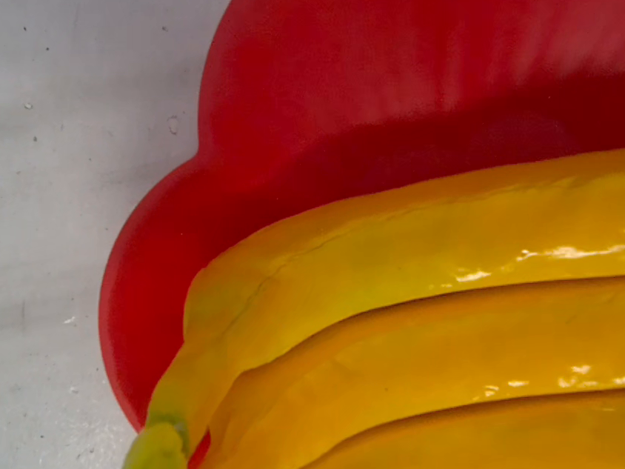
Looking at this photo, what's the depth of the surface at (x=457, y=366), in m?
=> roughly 0.144 metres
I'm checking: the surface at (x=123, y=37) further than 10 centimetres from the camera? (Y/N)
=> Y
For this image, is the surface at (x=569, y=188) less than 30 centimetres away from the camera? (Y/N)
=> Y
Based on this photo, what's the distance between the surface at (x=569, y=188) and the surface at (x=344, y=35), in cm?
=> roughly 6.8 centimetres
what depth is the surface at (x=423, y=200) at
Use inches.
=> roughly 5.3 inches
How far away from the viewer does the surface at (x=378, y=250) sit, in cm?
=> roughly 13.1 centimetres
